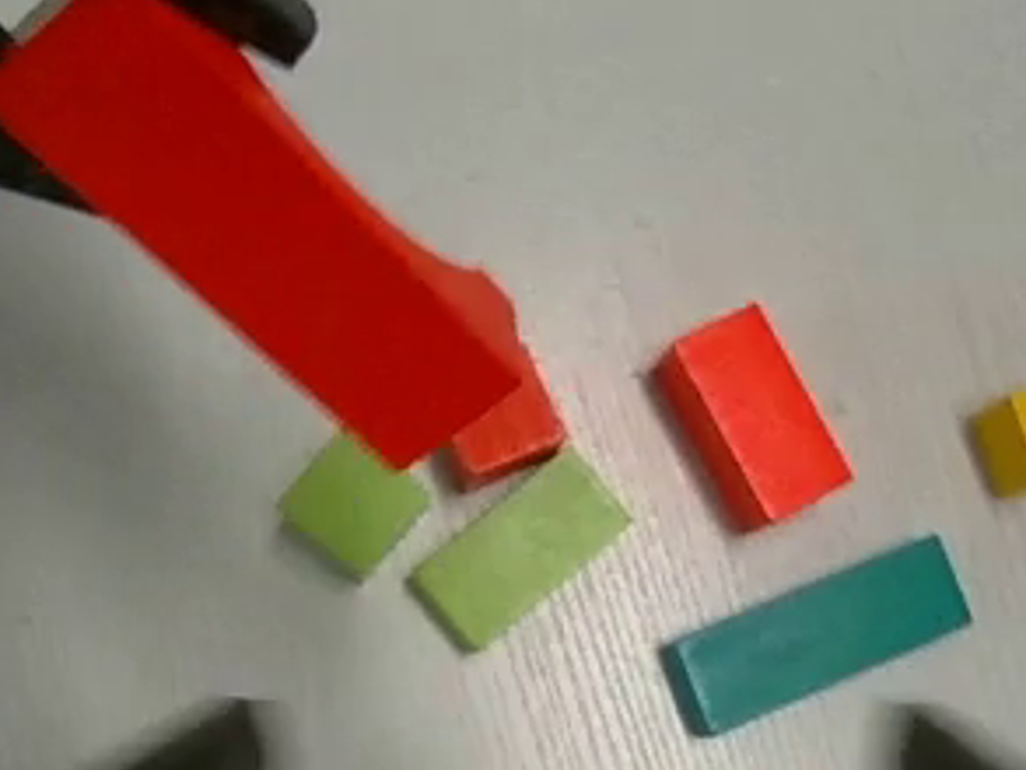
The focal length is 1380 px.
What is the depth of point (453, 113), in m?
0.349
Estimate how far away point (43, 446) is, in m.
0.322
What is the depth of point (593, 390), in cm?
34.9
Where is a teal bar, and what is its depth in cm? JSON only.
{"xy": [880, 610], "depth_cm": 34.5}
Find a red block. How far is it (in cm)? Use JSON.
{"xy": [138, 106], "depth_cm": 16.7}
